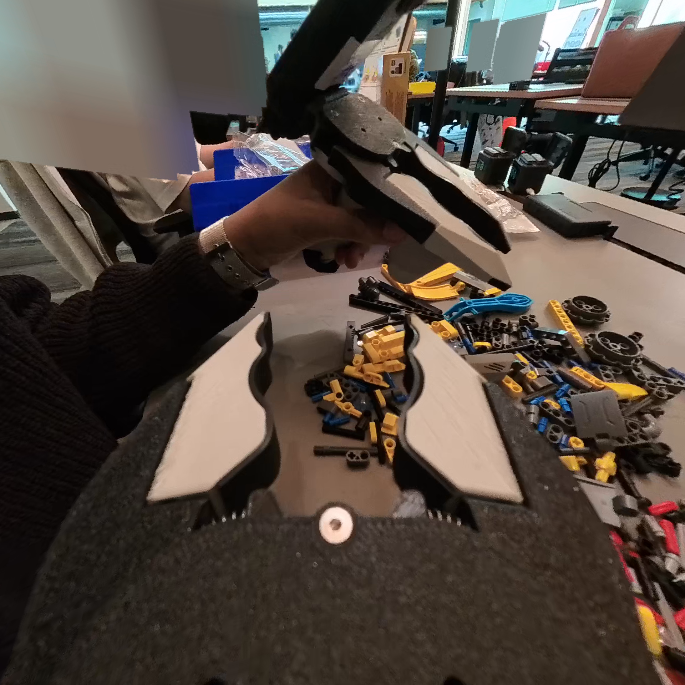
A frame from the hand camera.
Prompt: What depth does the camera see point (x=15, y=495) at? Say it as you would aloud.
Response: one hundred forty-four millimetres

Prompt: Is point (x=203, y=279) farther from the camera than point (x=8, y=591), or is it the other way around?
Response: point (x=203, y=279)

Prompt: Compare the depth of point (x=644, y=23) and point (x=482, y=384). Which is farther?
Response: point (x=644, y=23)

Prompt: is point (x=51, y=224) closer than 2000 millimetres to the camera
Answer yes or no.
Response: yes

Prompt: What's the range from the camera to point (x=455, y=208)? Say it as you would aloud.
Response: two hundred thirteen millimetres

